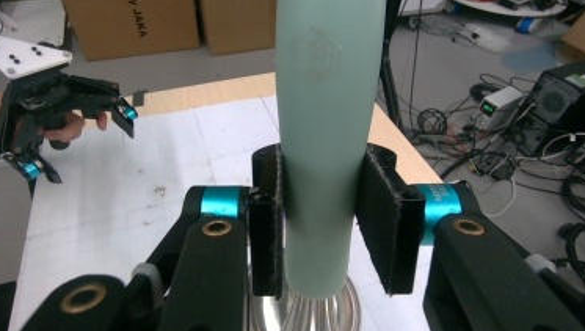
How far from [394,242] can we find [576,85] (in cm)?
161.3

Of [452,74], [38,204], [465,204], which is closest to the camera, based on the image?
[465,204]

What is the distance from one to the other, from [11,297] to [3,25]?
2030mm

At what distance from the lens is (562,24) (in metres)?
2.491

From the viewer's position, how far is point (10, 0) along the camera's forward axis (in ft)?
6.782

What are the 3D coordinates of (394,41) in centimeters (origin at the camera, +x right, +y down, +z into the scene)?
(65.8, -80.2, 219.9)

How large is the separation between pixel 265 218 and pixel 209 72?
1911 mm

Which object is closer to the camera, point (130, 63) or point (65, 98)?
point (65, 98)

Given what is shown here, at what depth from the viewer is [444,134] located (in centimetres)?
161.1

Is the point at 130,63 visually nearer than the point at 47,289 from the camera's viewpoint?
No

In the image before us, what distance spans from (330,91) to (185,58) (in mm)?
2053

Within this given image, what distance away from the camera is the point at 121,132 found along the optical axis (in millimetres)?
562

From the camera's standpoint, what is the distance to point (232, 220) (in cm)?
7.3

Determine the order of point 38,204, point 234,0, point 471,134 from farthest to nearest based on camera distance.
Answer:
point 234,0 > point 471,134 > point 38,204

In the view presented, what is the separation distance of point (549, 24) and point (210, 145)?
116.05 inches

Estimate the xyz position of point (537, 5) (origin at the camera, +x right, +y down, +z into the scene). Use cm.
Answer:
(165.6, -108.4, 231.0)

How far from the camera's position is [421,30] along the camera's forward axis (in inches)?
90.79

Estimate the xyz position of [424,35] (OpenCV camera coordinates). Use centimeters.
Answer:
(87.6, -86.7, 226.4)

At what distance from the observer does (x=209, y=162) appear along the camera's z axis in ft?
1.733

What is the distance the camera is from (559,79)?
1308 mm

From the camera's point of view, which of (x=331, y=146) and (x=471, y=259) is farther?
(x=331, y=146)

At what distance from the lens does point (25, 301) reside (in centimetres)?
37.3

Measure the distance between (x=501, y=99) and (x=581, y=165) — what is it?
411 mm
